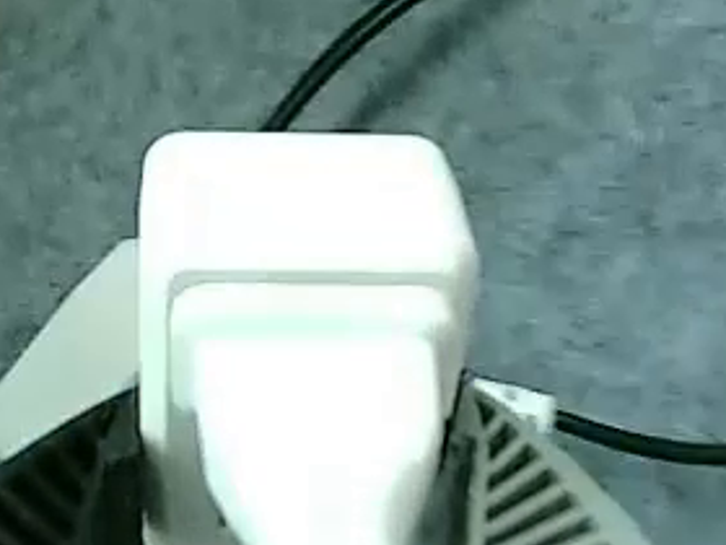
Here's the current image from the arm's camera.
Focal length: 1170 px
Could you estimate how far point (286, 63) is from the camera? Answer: about 0.239 meters
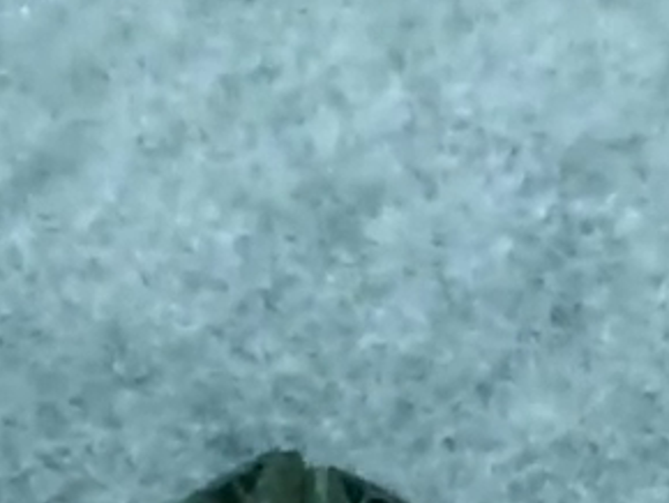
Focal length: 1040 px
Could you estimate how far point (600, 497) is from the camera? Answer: about 0.124 meters
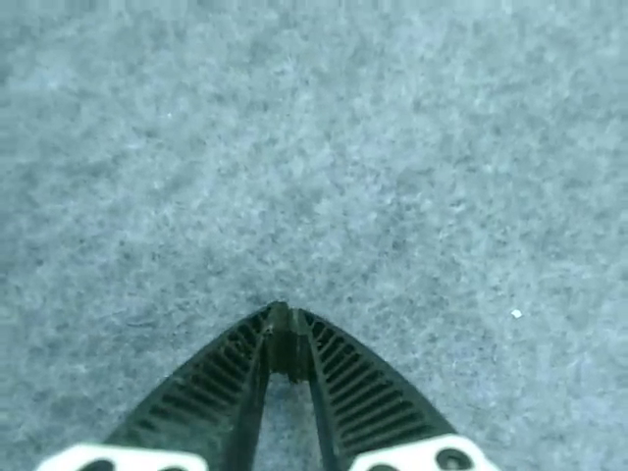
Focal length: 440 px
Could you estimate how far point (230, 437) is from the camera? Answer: about 0.080 meters
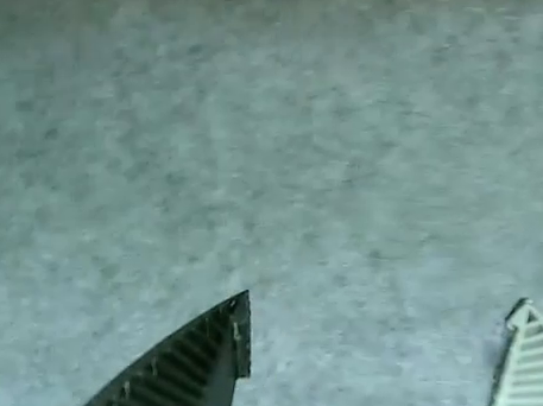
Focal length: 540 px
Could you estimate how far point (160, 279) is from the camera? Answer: about 0.209 meters
